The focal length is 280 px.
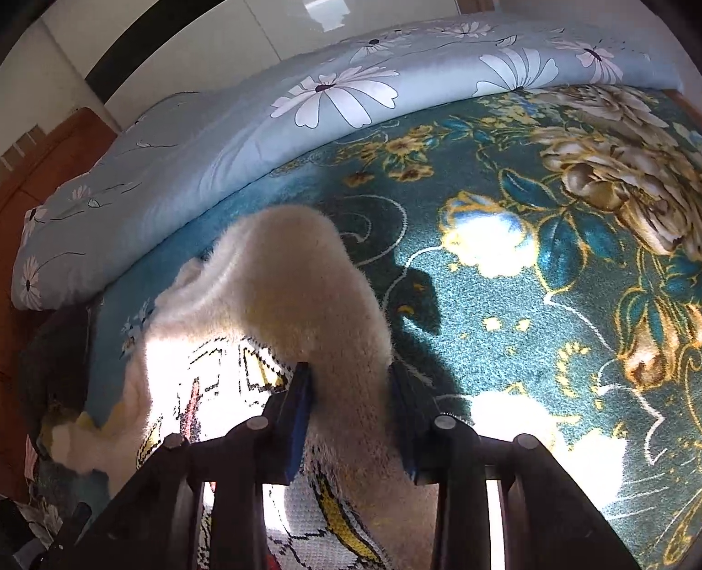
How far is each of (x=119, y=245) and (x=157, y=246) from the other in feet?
0.332

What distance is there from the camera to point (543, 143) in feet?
0.690

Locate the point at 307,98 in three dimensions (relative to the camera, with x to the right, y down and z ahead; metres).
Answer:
(-0.060, -0.265, 0.331)

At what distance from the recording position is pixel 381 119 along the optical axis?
313 millimetres

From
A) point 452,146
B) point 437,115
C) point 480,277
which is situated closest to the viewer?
point 480,277

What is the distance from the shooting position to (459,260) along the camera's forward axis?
0.595 ft

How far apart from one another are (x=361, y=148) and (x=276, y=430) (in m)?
0.313

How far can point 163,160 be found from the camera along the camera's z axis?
59.4 centimetres

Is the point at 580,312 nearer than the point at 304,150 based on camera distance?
Yes

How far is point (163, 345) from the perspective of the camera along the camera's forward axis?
0.647 ft

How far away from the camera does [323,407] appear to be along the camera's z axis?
0.373 feet

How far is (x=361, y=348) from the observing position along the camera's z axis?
0.406ft

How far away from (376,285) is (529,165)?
0.602 feet

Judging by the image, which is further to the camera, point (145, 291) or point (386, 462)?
point (145, 291)

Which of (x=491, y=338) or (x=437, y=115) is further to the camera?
(x=437, y=115)

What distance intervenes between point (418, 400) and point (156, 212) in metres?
0.472

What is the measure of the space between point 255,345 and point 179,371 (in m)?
0.084

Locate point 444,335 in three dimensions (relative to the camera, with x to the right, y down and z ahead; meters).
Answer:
(0.055, 0.029, 0.159)

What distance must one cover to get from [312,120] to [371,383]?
320 mm

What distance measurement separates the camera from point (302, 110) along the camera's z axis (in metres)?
0.312

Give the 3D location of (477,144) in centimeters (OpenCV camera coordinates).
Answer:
(12.9, -14.6, 24.2)

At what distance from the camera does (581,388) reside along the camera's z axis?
0.349 ft

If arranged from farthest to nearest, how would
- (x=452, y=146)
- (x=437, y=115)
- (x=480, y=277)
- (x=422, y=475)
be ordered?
(x=437, y=115)
(x=452, y=146)
(x=480, y=277)
(x=422, y=475)
